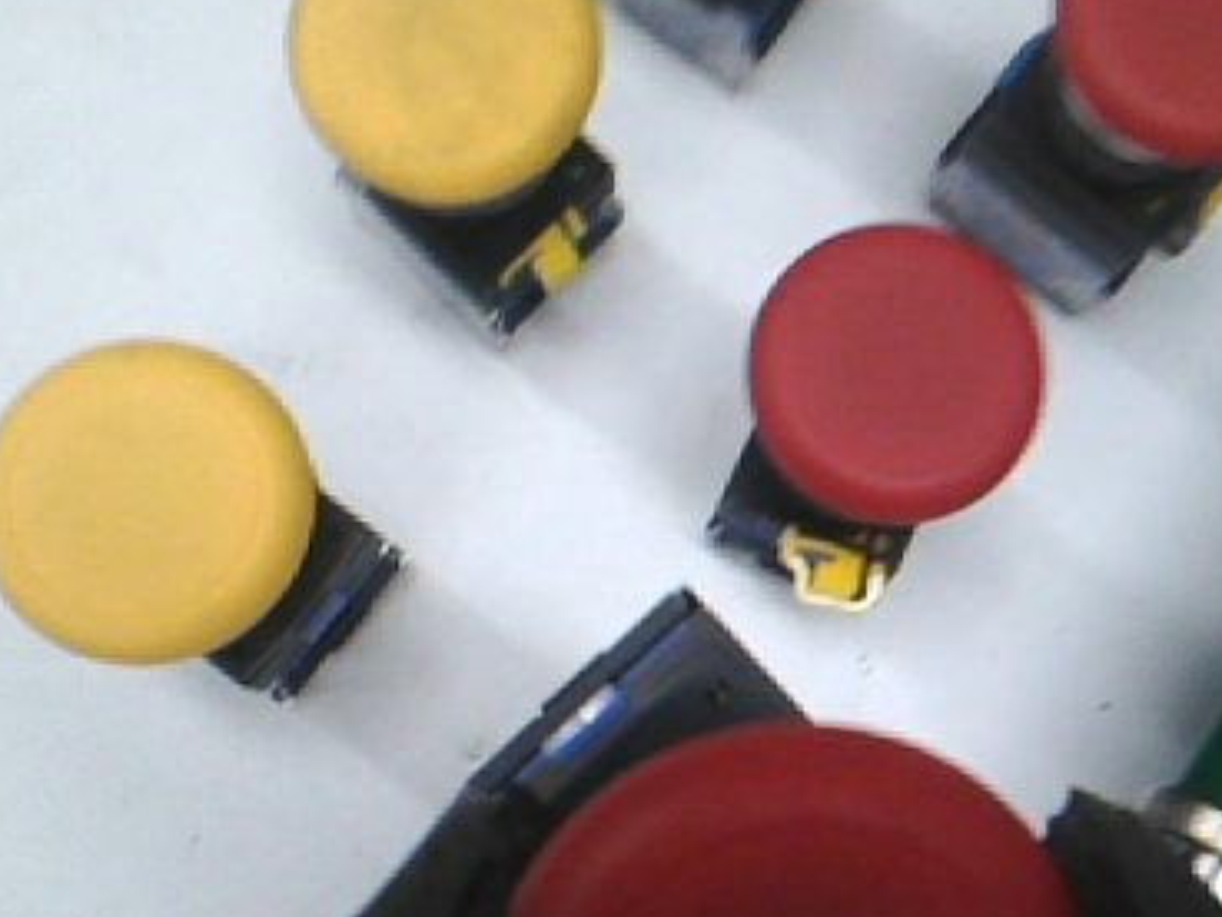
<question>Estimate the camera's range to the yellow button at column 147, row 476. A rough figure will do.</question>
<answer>8 inches</answer>
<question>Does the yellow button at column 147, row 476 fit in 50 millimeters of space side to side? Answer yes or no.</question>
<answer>Yes</answer>
